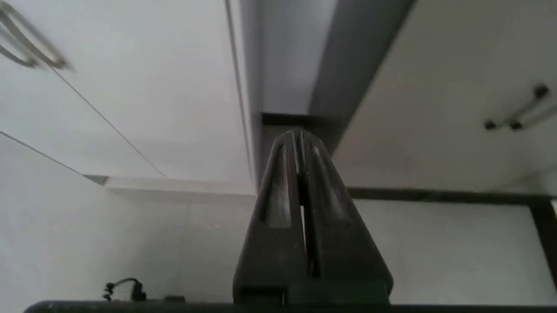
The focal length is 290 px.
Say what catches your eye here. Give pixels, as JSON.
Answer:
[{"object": "black handle", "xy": [525, 109]}, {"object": "dark cabinet", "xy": [452, 87]}]

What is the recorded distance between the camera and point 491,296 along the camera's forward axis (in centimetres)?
101.0
